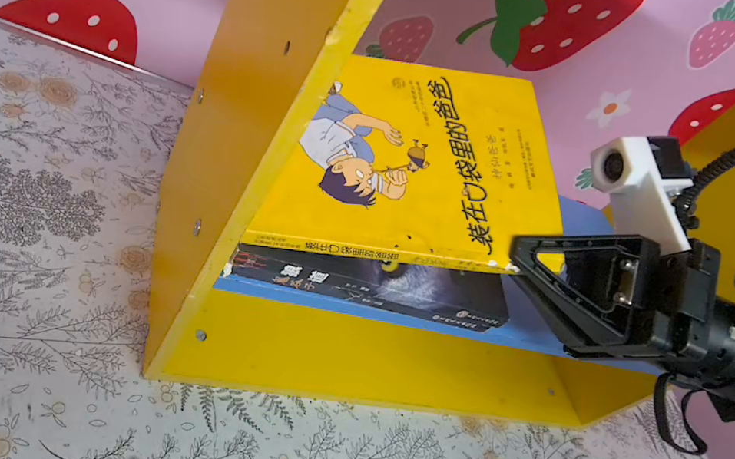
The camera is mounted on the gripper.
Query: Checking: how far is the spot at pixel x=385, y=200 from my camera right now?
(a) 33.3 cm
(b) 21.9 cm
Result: (a)
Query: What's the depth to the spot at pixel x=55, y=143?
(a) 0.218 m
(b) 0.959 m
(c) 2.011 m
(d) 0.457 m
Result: (d)
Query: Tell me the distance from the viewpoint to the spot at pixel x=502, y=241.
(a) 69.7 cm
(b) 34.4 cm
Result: (b)
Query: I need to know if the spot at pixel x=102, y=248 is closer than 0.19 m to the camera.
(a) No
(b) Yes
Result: (a)
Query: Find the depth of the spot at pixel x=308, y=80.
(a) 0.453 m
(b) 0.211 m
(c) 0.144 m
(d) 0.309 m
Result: (b)
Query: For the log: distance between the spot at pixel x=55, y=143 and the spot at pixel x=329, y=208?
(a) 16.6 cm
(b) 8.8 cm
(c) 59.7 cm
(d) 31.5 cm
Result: (d)
